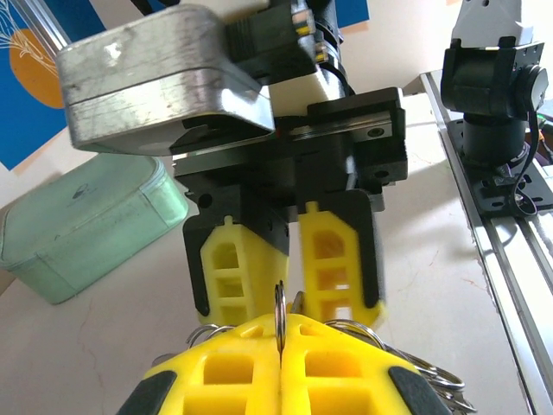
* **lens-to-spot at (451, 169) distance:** 0.43 m
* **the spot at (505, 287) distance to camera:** 0.30 m
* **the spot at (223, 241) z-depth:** 0.13 m
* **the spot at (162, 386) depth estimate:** 0.06 m
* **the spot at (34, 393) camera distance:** 0.38 m
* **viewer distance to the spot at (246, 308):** 0.13 m
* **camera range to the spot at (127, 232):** 0.49 m
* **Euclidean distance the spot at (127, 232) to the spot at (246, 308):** 0.42 m
